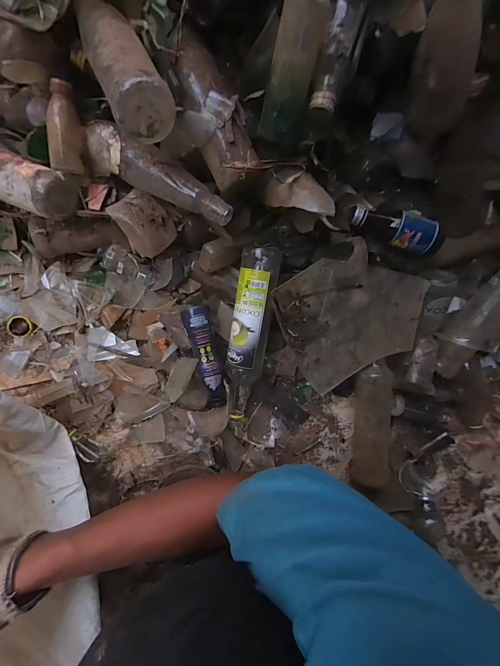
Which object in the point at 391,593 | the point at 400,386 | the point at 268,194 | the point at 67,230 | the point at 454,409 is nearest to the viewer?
the point at 391,593

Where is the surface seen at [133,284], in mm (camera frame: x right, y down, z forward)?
(-187, -78, 484)

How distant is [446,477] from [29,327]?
2.582 ft

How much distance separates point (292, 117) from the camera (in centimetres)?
32.8

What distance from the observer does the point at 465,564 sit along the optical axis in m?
0.582

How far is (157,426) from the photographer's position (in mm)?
499

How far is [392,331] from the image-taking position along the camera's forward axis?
0.485 m

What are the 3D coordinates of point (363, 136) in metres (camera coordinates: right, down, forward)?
(0.158, -0.274, 0.421)

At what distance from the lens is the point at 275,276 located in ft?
1.514

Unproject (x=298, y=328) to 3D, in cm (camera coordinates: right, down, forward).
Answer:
(7.2, -0.7, 45.1)

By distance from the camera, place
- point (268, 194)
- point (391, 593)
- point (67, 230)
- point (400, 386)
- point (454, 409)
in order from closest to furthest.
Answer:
1. point (391, 593)
2. point (268, 194)
3. point (67, 230)
4. point (400, 386)
5. point (454, 409)

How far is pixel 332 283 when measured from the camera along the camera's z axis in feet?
1.469

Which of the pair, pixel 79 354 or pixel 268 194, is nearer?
pixel 268 194

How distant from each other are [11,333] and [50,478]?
23.0 cm

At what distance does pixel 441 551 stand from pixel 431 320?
453mm

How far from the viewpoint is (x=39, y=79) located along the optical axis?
14.57 inches

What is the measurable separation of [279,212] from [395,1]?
0.773 feet

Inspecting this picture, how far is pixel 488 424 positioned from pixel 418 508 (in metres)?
0.227

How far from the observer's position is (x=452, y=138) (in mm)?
412

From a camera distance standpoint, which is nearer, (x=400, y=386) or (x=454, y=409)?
(x=400, y=386)

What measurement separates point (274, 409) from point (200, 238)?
0.310m

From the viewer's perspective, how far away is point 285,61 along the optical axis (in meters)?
0.299

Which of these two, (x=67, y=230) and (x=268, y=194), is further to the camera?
(x=67, y=230)
